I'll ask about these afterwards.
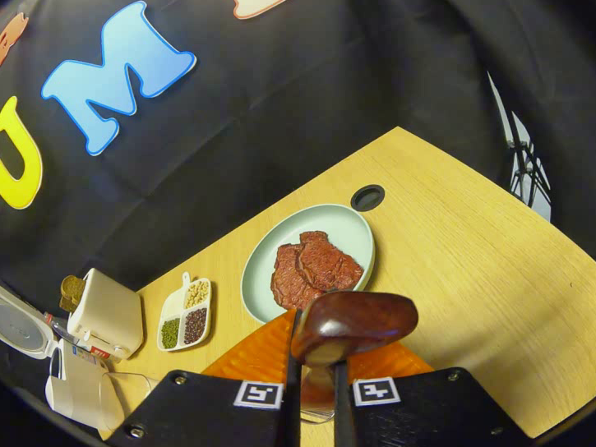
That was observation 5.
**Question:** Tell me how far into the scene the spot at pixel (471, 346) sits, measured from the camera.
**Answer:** Looks like 6.4 in.

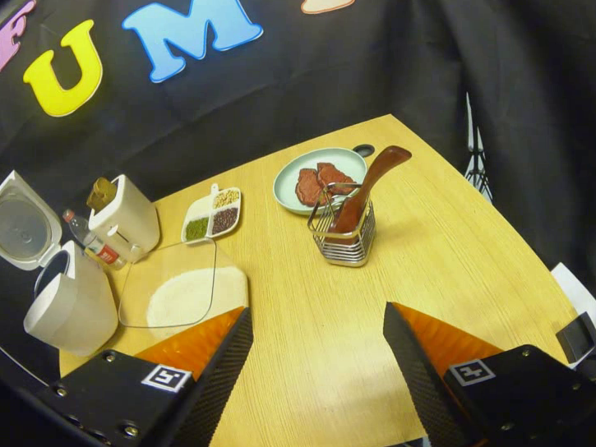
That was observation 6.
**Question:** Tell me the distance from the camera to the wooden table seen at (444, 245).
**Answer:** About 13.6 in.

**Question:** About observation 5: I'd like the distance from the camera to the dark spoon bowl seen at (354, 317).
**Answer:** Maybe 2.5 in.

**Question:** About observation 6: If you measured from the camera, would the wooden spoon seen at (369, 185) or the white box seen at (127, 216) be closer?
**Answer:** The wooden spoon is closer to the camera.

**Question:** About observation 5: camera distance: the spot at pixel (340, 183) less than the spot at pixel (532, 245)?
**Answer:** No

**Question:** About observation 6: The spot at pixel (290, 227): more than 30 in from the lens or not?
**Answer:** No

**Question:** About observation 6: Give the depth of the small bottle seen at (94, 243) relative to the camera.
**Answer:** I'd estimate 20.3 in.

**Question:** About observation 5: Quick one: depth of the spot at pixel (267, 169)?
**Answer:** About 22.8 in.

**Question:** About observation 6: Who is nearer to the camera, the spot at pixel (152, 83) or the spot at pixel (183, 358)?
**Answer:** That's the spot at pixel (183, 358).

